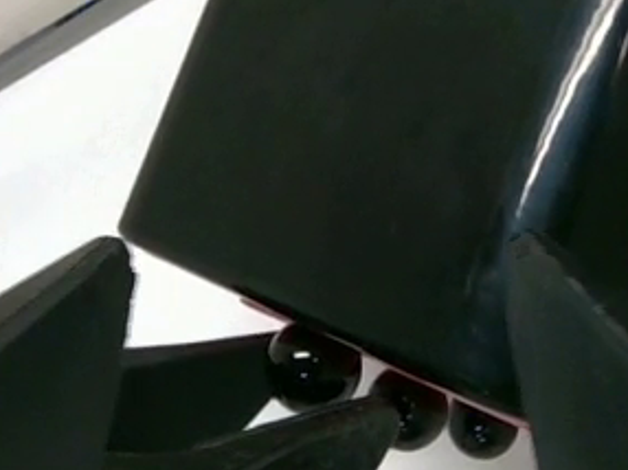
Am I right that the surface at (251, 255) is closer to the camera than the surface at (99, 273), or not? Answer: No
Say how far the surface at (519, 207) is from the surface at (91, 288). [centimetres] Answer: 11.9 cm
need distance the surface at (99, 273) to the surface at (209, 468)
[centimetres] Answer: 10.0 cm
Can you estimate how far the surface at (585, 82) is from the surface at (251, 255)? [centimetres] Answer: 10.8 cm
